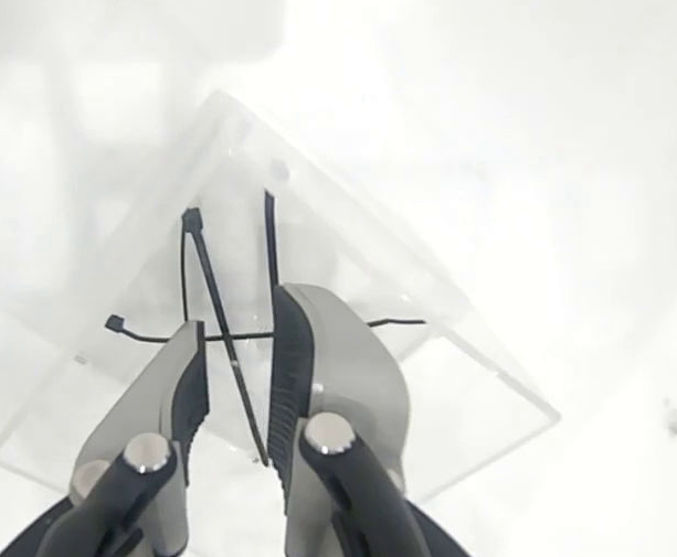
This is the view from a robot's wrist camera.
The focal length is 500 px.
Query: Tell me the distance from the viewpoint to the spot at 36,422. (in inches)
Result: From the lens, the spot at 36,422 is about 5.7 inches away.
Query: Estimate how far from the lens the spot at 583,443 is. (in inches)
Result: The spot at 583,443 is at a depth of 7.3 inches.
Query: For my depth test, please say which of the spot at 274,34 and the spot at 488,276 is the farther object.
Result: Between the spot at 274,34 and the spot at 488,276, the more distant from the lens is the spot at 488,276.
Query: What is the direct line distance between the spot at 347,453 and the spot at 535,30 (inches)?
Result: The direct distance between the spot at 347,453 and the spot at 535,30 works out to 3.8 inches.
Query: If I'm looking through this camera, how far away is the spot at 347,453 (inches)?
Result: The distance between the lens and the spot at 347,453 is 3.3 inches.
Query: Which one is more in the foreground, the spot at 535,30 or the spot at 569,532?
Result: Of the spot at 535,30 and the spot at 569,532, the camera is closer to the spot at 535,30.
